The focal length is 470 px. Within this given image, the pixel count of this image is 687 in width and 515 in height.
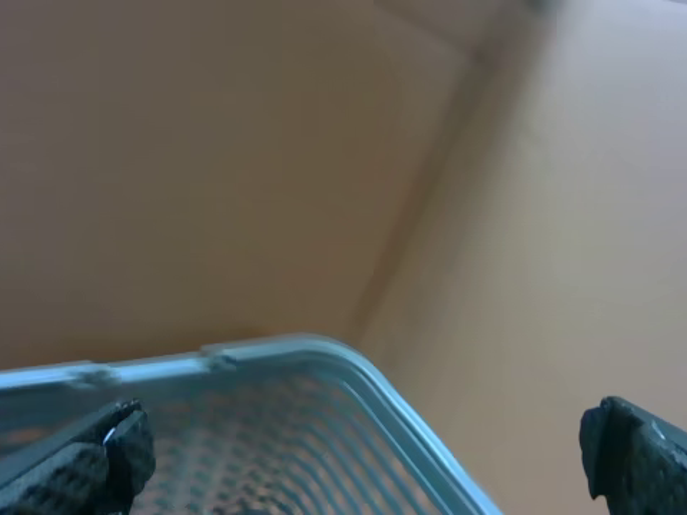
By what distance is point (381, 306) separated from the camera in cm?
80.0

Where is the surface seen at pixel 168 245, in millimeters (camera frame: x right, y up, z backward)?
(-194, 14, -531)

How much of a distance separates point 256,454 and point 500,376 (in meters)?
0.380

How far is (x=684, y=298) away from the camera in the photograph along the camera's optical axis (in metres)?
0.506

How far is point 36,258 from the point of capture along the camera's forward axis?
46.7cm

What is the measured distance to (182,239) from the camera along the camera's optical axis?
537 millimetres

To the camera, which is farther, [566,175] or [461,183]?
[461,183]

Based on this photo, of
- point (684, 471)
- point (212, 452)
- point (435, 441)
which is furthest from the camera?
point (212, 452)

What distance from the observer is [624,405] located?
8.5cm

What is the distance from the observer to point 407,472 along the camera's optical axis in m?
0.446

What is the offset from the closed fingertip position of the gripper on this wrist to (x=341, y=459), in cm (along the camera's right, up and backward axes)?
(-0.7, -18.8, -41.2)

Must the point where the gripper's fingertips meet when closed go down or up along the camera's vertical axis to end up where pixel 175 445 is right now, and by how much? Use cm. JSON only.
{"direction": "down", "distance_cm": 14.1}

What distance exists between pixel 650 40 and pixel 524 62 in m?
0.162

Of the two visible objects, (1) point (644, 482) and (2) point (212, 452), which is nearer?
(1) point (644, 482)

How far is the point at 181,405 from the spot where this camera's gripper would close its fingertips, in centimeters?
36.7

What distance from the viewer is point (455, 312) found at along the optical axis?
771mm

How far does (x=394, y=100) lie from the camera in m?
0.609

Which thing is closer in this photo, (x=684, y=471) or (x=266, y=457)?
(x=684, y=471)

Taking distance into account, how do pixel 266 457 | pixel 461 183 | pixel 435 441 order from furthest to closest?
1. pixel 461 183
2. pixel 266 457
3. pixel 435 441

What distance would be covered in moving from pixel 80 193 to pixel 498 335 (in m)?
0.577

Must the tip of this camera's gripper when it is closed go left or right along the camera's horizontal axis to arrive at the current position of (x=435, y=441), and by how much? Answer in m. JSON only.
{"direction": "right", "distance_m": 0.082}

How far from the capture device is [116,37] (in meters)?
0.414

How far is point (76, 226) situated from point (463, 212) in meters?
0.542

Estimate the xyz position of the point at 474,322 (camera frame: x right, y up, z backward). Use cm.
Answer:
(21.3, -10.6, -74.1)

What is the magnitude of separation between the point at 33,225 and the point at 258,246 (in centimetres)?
23.5

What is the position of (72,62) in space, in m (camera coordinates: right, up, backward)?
(-0.229, 0.165, -0.406)

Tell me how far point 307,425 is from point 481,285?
1.194 ft
